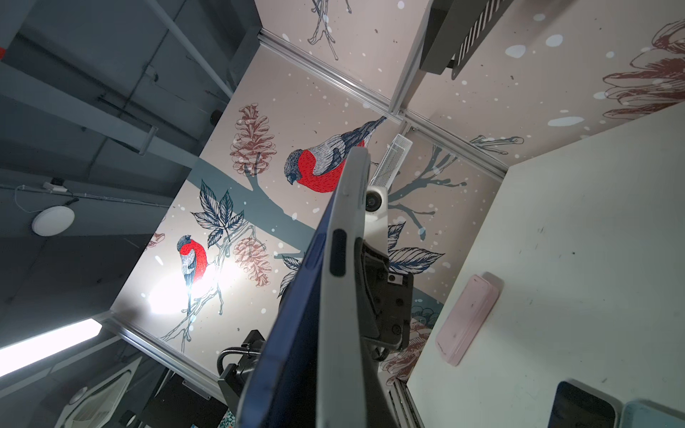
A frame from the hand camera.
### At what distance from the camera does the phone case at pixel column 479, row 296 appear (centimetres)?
55.8

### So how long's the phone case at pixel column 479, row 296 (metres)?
0.201

